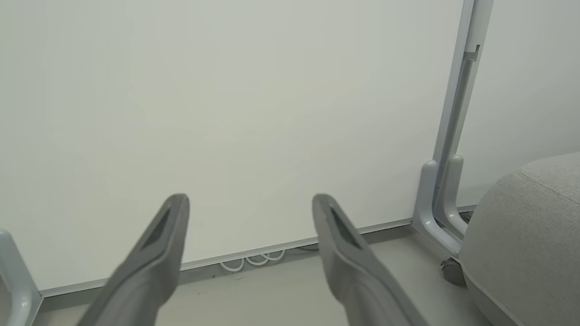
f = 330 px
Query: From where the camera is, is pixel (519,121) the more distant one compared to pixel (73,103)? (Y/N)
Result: Y.
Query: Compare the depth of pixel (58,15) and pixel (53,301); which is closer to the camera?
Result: Pixel (58,15).
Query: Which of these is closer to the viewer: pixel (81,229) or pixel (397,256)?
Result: Pixel (81,229).
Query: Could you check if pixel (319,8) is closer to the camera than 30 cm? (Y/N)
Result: N.
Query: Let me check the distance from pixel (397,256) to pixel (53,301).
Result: 86.4 cm.
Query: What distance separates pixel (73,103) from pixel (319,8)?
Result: 45.6 cm.
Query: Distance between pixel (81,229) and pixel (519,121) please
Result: 106.5 cm.
